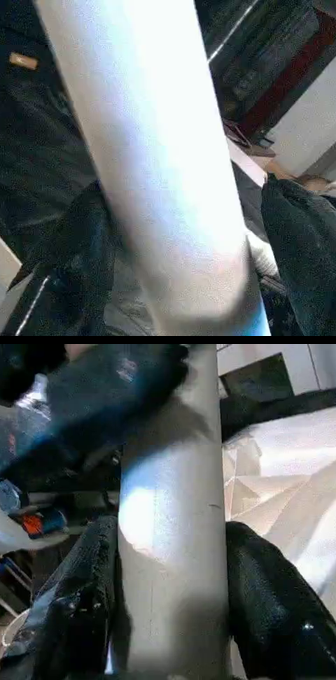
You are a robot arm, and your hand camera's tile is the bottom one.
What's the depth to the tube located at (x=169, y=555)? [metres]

about 0.086 metres

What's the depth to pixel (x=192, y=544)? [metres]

about 0.088 metres

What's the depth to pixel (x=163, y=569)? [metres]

about 0.085 metres

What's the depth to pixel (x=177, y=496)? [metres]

about 0.091 metres

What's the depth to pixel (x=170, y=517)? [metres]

about 0.089 metres

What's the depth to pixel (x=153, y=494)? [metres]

about 0.092 metres

